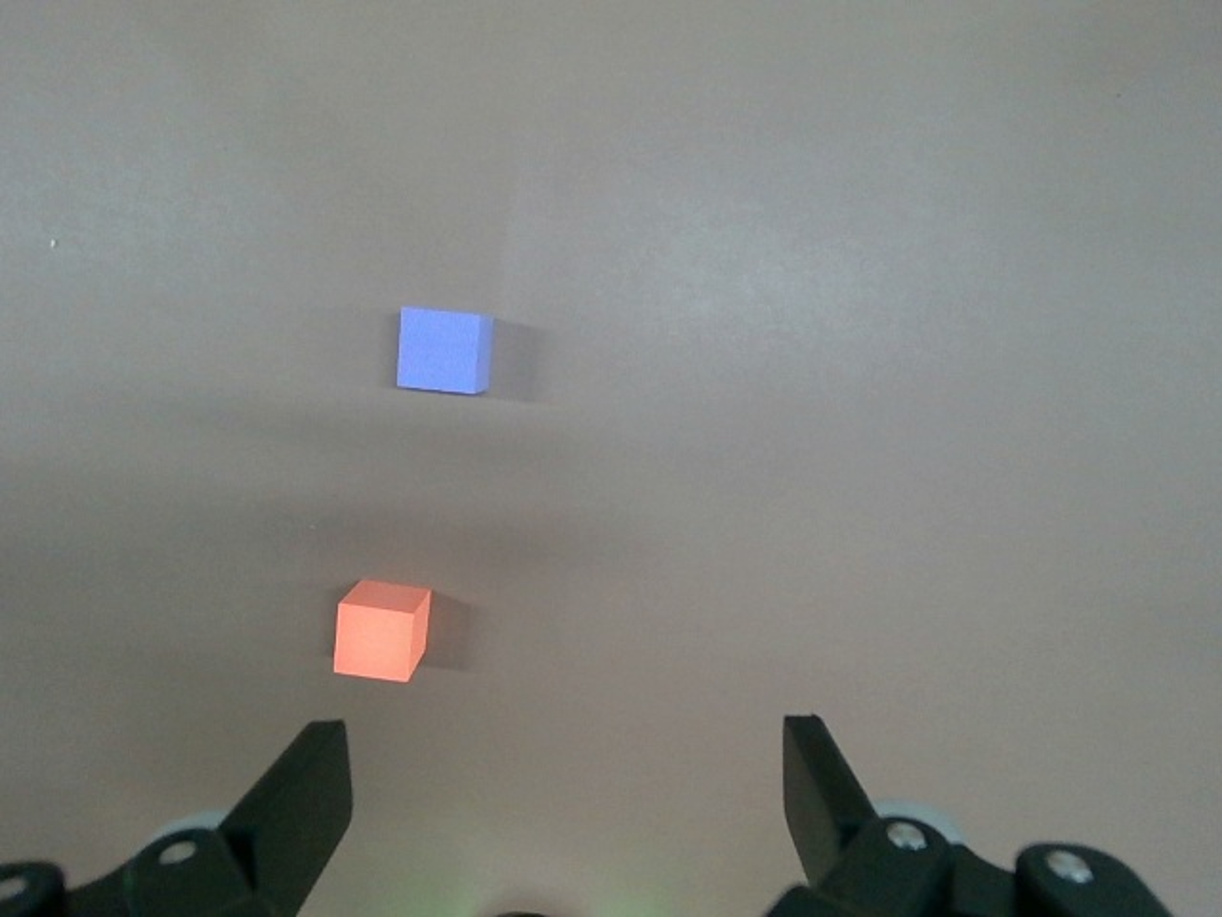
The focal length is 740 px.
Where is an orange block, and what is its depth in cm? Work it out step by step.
Pixel: (384, 616)
Edge pixels: (375, 676), (387, 583)
Size in pixels = √((387 − 375)² + (676 − 583)²) = 94 px
Physical size ≈ 7.8 cm
Distance = focal length × physical size / size in pixels = 740 × 7.8 / 94 = 61.4 cm
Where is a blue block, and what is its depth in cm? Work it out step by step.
Pixel: (443, 344)
Edge pixels: (400, 347), (489, 355)
Size in pixels = √((489 − 400)² + (355 − 347)²) = 89 px
Physical size ≈ 6.7 cm
Distance = focal length × physical size / size in pixels = 740 × 6.7 / 89 = 55.7 cm
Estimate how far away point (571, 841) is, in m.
0.69
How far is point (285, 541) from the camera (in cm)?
64.8
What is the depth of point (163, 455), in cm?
63.6
